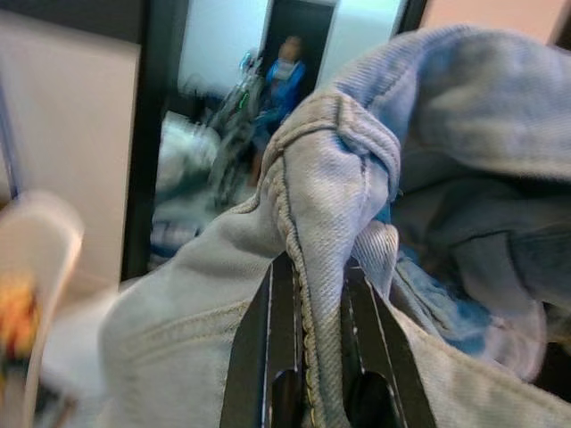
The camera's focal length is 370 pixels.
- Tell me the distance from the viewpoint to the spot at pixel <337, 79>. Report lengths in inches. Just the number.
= 4.4
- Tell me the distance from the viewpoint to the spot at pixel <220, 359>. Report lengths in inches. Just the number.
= 4.2
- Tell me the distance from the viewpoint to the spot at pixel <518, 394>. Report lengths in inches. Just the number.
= 3.3
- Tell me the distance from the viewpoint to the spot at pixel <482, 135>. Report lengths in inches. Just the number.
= 4.6
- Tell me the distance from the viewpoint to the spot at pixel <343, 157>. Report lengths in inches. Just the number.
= 3.9
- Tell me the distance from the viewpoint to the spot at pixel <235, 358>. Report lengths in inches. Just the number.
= 2.9
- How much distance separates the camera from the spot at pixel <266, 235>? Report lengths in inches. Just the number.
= 4.4
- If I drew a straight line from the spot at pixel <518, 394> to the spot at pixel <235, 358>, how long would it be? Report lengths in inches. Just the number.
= 2.7
